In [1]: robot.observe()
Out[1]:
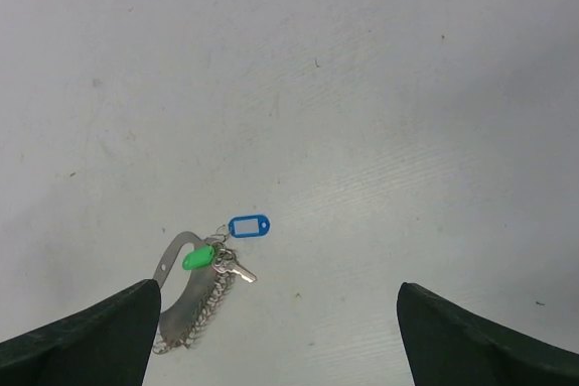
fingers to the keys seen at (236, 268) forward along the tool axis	168 millimetres.
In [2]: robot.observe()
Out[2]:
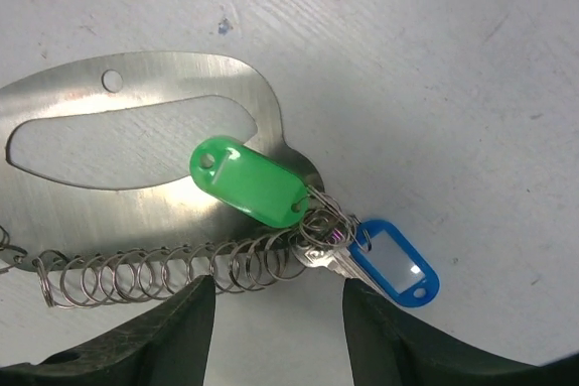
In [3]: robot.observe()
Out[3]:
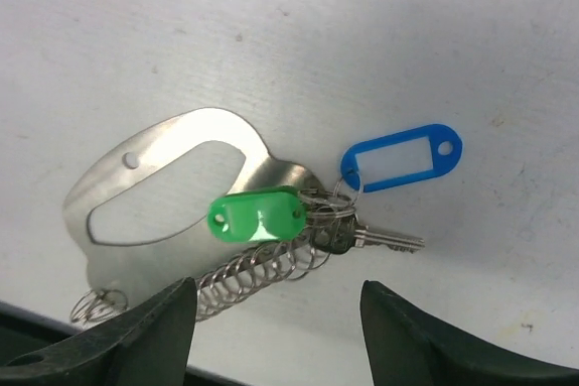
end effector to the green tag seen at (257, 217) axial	39 millimetres.
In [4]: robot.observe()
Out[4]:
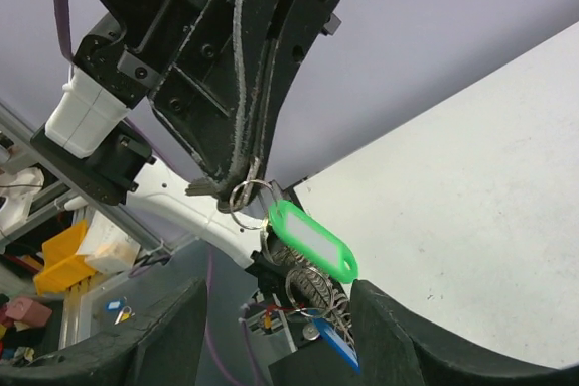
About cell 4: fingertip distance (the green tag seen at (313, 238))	23 millimetres.
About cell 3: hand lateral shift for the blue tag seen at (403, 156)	51 millimetres to the right.
